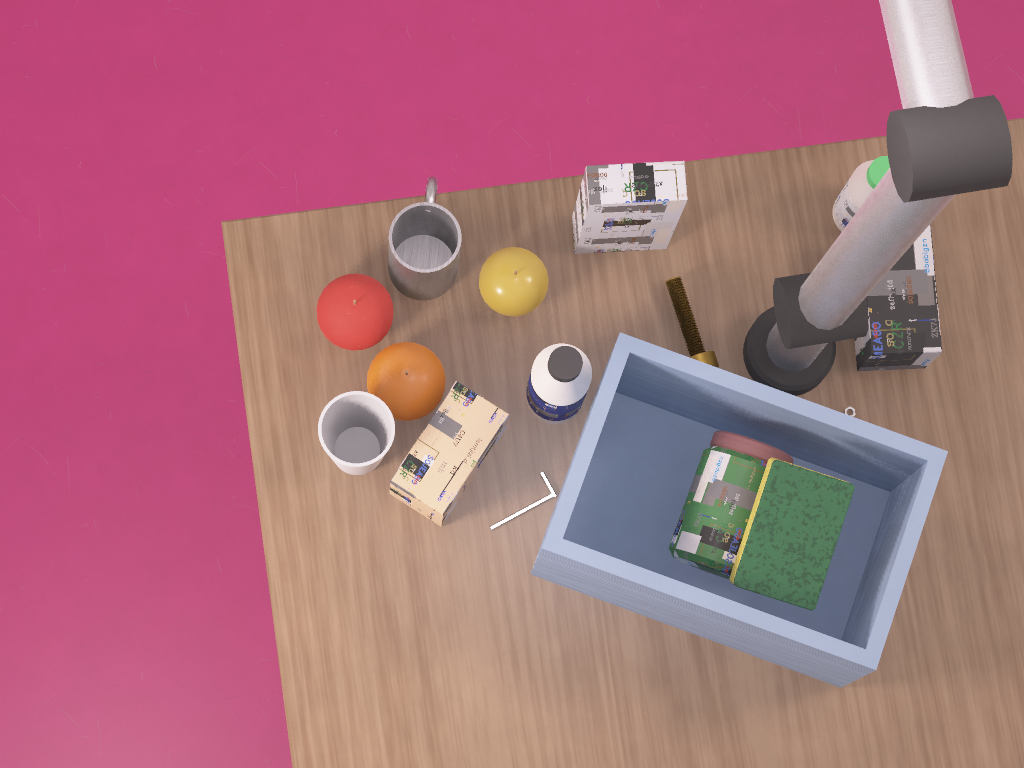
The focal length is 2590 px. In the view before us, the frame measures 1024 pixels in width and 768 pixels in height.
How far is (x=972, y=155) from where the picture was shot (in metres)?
1.706

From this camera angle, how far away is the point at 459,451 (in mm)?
2301

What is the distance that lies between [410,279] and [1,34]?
122.4 centimetres

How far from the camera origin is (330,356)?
7.831ft

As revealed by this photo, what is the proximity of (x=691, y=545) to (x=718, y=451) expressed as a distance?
86mm

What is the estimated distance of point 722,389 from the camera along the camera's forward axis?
223.8cm

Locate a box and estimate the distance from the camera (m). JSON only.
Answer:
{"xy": [903, 314], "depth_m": 2.348}

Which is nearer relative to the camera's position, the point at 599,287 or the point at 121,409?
the point at 599,287

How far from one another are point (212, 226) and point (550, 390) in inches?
44.93

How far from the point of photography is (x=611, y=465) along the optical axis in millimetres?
2377

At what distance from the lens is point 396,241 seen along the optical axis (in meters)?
2.379

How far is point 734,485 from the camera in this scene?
88.24 inches

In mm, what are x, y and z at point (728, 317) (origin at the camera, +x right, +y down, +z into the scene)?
(202, -62, 2414)

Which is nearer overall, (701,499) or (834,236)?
(701,499)

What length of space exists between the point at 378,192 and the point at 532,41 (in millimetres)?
288

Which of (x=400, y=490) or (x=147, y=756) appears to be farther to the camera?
(x=147, y=756)

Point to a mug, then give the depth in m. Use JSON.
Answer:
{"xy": [424, 248], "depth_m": 2.408}

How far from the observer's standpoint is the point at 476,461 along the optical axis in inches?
90.54

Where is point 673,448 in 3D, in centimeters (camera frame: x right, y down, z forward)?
(14.9, 5.9, 238.3)
